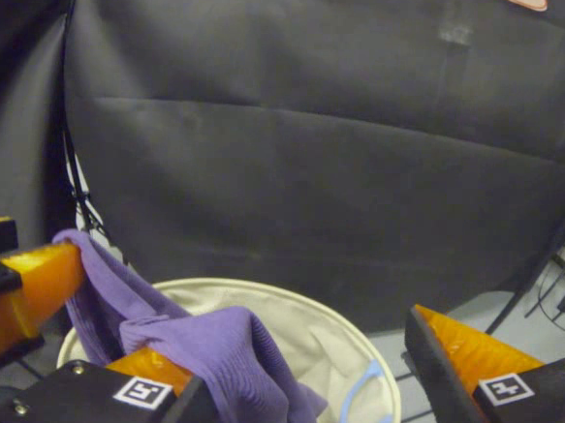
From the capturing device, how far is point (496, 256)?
0.678 meters

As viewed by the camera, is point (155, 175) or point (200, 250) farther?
point (200, 250)

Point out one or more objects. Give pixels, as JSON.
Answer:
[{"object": "blue handle", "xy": [366, 409]}]

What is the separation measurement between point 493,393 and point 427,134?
0.564 meters

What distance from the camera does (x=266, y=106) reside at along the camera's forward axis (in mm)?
536

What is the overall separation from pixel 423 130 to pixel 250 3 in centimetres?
42.8

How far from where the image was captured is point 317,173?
1.949 feet

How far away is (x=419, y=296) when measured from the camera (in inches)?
30.45

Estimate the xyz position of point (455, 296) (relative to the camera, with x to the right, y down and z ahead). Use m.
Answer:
(0.506, 0.303, 0.787)

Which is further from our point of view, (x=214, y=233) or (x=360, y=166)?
(x=214, y=233)

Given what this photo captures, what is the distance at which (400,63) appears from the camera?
0.466 metres

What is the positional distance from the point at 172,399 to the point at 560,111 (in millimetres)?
808

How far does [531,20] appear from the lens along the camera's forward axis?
353mm

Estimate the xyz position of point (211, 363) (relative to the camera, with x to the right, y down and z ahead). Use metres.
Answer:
(-0.030, 0.068, 0.107)

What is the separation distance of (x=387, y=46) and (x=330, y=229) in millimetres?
438

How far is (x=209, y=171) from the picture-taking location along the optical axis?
0.607 m

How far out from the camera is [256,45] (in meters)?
0.480
